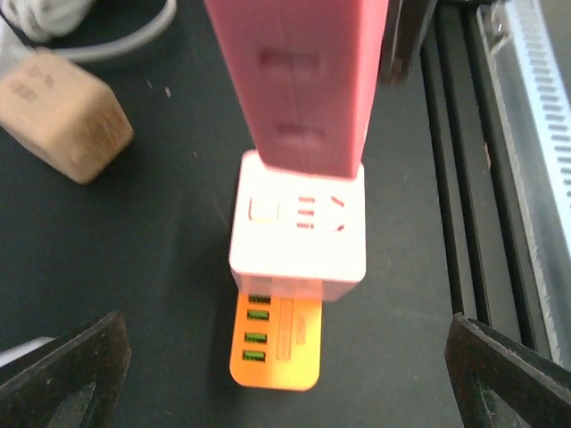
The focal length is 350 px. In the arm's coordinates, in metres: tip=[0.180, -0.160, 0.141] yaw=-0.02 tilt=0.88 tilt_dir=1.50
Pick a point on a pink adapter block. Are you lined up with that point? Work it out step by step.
Pink adapter block: pixel (302, 57)
Spot straight below the gripper: (279, 357)
Gap right in the picture ≈ -0.002 m
Gap up in the picture ≈ 0.024 m
Picture right, in the arm's axes = (cos(yaw), sin(yaw)) = (cos(-0.02), sin(-0.02)) = (1.000, -0.020)
Picture up, in the arm's axes = (-sin(yaw), cos(yaw)) = (0.020, 1.000)
Move = gap right · picture right + gap up · picture up = -0.002 · (1.000, -0.020) + 0.024 · (0.020, 1.000) = (-0.002, 0.024) m
Target = tip + move = (0.180, -0.160) + (-0.002, 0.024) = (0.178, -0.136) m
Distance to move = √((-0.002)² + 0.024²) = 0.024 m
Lined up (within 0.02 m)? 0.024 ≥ 0.02, so no
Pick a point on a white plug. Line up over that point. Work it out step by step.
White plug: pixel (298, 245)
Spot straight below the gripper: (279, 357)
Gap right in the picture ≈ 0.006 m
Gap up in the picture ≈ 0.043 m
Picture right, in the arm's axes = (cos(yaw), sin(yaw)) = (cos(-0.02), sin(-0.02)) = (1.000, -0.020)
Picture up, in the arm's axes = (-sin(yaw), cos(yaw)) = (0.020, 1.000)
Move = gap right · picture right + gap up · picture up = 0.006 · (1.000, -0.020) + 0.043 · (0.020, 1.000) = (0.007, 0.043) m
Target = tip + move = (0.180, -0.160) + (0.007, 0.043) = (0.187, -0.117) m
Distance to move = √(0.007² + 0.043²) = 0.044 m
Lined up already (within 0.02 m)? 0.044 ≥ 0.02, so no
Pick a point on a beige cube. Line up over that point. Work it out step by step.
Beige cube: pixel (60, 111)
Spot straight below the gripper: (279, 357)
Gap right in the picture ≈ -0.137 m
Gap up in the picture ≈ 0.135 m
Picture right, in the arm's axes = (cos(yaw), sin(yaw)) = (cos(-0.02), sin(-0.02)) = (1.000, -0.020)
Picture up, in the arm's axes = (-sin(yaw), cos(yaw)) = (0.020, 1.000)
Move = gap right · picture right + gap up · picture up = -0.137 · (1.000, -0.020) + 0.135 · (0.020, 1.000) = (-0.134, 0.138) m
Target = tip + move = (0.180, -0.160) + (-0.134, 0.138) = (0.046, -0.022) m
Distance to move = √((-0.134)² + 0.138²) = 0.192 m
Lined up already (within 0.02 m)? 0.192 ≥ 0.02, so no
